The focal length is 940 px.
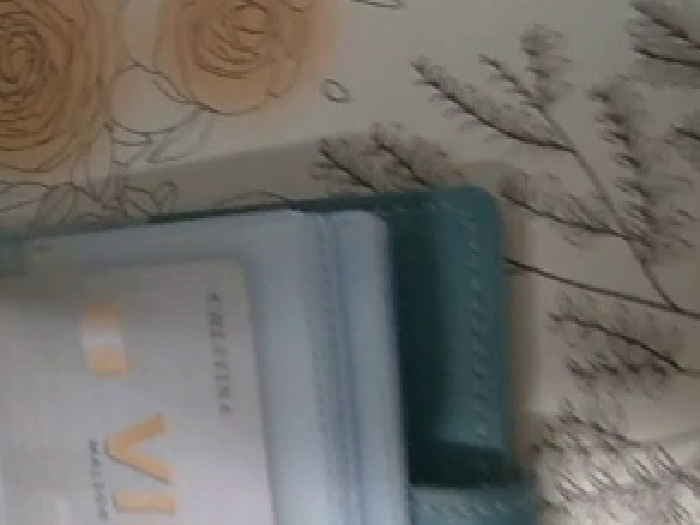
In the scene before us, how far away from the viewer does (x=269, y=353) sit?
137mm

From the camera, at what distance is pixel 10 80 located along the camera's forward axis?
16.9 cm

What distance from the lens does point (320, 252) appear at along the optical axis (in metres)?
0.134

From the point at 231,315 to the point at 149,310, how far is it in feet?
0.047

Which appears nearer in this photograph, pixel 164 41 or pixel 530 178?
pixel 530 178

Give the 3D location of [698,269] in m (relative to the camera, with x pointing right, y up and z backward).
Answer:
(0.048, -0.001, -0.130)

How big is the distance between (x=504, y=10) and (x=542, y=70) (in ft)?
0.034

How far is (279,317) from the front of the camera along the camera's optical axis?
0.135 metres

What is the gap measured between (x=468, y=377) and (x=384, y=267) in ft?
0.065

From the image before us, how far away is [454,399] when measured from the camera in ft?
0.441

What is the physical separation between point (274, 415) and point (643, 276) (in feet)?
0.187

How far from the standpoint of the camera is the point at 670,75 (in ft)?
0.428

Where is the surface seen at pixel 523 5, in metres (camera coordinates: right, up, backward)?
(0.025, 0.036, -0.137)

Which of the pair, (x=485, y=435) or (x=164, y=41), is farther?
(x=164, y=41)

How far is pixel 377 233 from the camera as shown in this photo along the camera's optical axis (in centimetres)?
13.2

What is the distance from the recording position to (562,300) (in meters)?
0.136

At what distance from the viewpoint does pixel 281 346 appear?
0.136 m

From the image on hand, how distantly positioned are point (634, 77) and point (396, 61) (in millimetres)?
35

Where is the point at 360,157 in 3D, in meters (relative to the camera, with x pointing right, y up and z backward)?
(0.002, 0.016, -0.147)
